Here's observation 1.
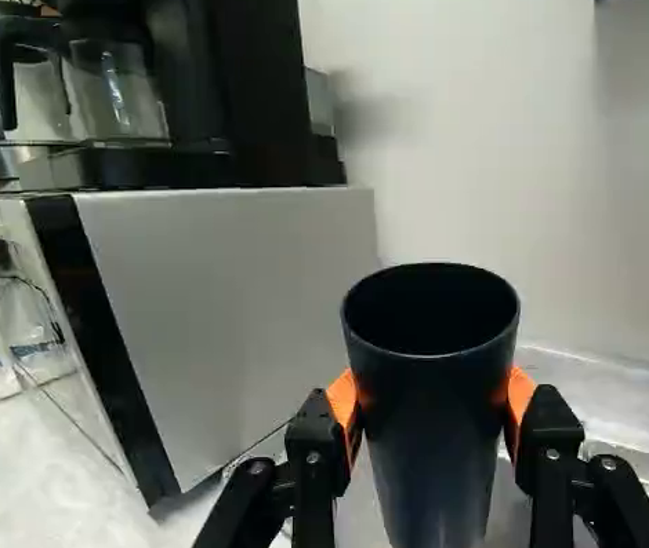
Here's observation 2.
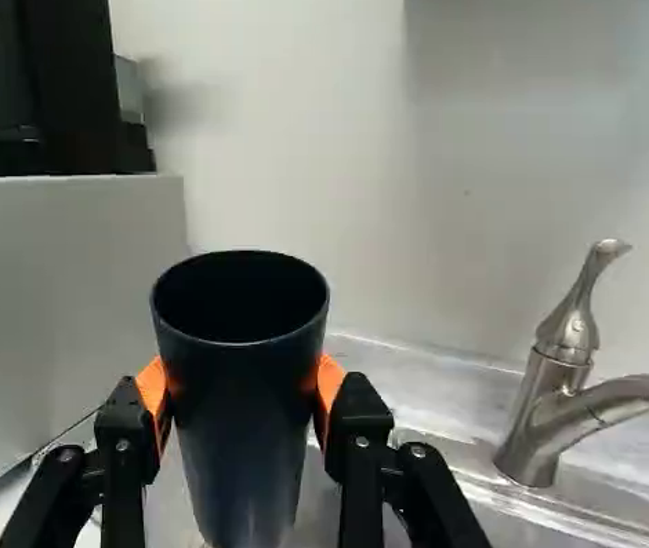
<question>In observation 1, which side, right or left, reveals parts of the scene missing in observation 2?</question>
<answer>left</answer>
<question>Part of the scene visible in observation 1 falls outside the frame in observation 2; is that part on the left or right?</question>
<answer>left</answer>
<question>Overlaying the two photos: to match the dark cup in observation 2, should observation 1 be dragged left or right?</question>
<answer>left</answer>
